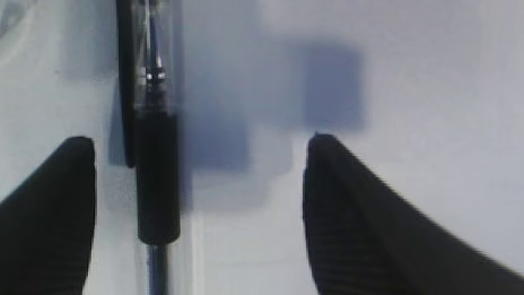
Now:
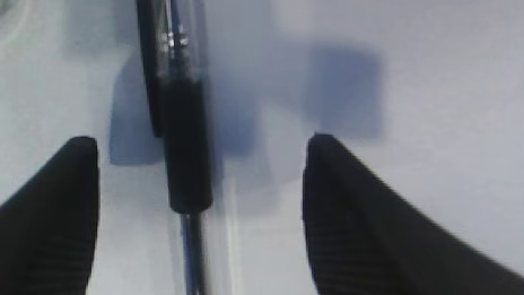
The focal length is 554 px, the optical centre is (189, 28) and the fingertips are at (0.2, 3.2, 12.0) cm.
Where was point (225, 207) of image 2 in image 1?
[192, 235]
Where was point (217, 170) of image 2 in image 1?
[186, 202]
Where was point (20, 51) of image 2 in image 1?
[16, 73]
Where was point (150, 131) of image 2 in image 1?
[124, 161]
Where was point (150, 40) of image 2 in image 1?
[130, 72]
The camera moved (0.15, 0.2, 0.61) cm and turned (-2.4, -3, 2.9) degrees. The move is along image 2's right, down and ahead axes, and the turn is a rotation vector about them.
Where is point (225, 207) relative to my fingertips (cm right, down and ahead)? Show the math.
Match in image 1: (192, 235)
Lens distortion: small
With the camera's turn undone = (192, 235) rotated by (2.4, 3, -2.9) degrees = (231, 208)
Parallax in x = 231 - 225 = 6 px, too small to triangulate
Depth ≈ 13.2 cm
Right of the camera = (x - centre x) * depth / focal length = (225 - 189) * 13.2 / 554 = 0.9 cm
Down from the camera = (y - centre y) * depth / focal length = (207 - 28) * 13.2 / 554 = 4.3 cm
Offset = (right, down, depth) - fingertips = (0.9, 4.3, 13.2) - (0.2, 3.2, 12.0) = (0.7, 1.1, 1.2) cm
Between the fingers? maybe
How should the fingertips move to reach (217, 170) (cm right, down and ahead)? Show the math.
Match in image 1: (186, 202)
Lens distortion: small
With the camera's turn undone = (186, 202) rotated by (2.4, 3, -2.9) degrees = (223, 176)
Parallax in x = 223 - 217 = 6 px, too small to triangulate
Depth ≈ 13.0 cm
Right of the camera = (x - centre x) * depth / focal length = (217 - 189) * 13.0 / 554 = 0.7 cm
Down from the camera = (y - centre y) * depth / focal length = (170 - 28) * 13.0 / 554 = 3.3 cm
Offset = (right, down, depth) - fingertips = (0.7, 3.3, 13.0) - (0.2, 3.2, 12.0) = (0.5, 0.1, 1.0) cm
Between the fingers? maybe
